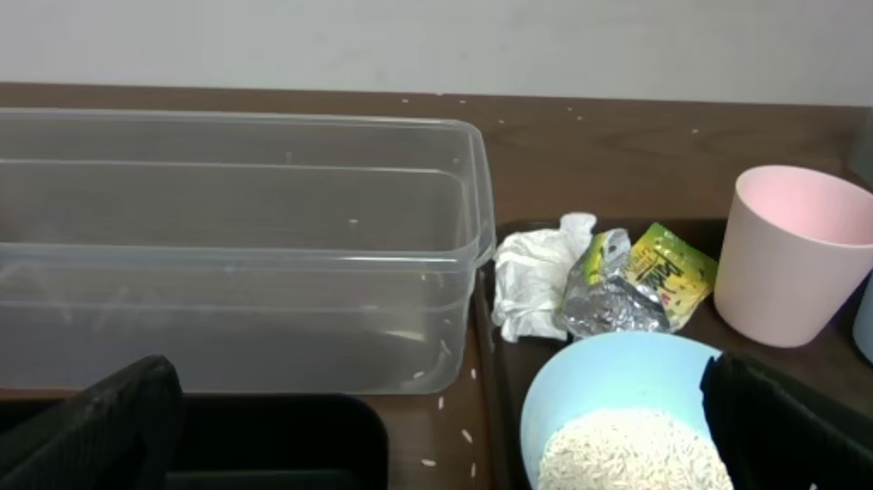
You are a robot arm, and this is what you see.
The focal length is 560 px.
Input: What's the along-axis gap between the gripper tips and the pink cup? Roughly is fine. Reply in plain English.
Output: That'd be 16 centimetres.
